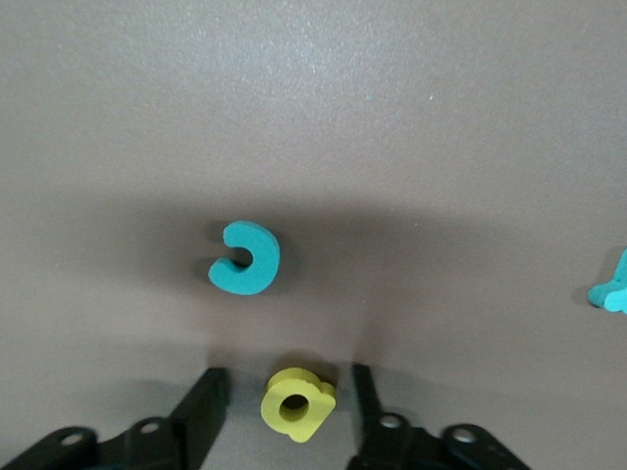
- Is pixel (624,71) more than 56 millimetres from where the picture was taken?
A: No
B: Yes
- B
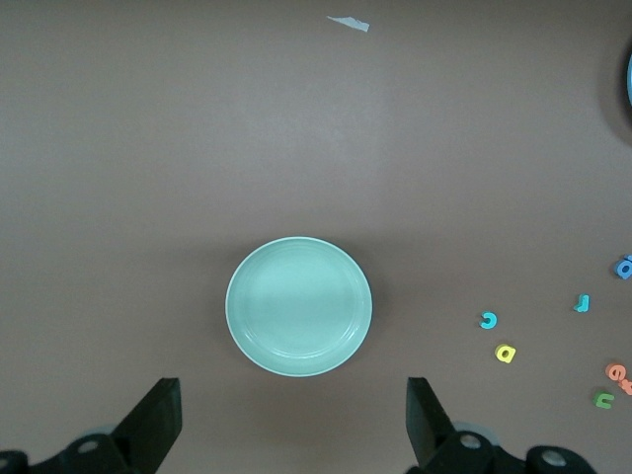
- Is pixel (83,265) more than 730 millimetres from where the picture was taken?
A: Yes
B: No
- B
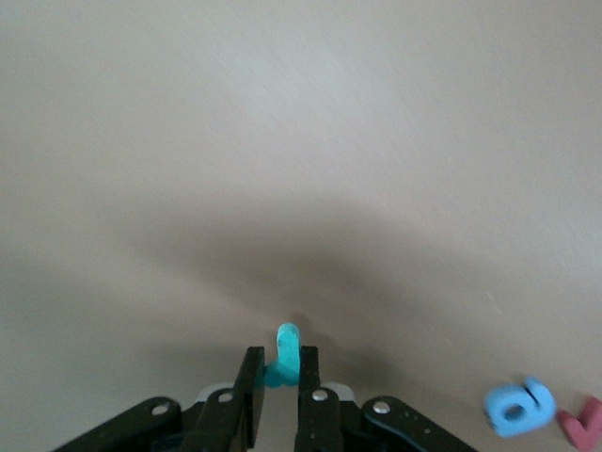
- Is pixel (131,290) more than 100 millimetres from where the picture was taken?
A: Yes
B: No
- A
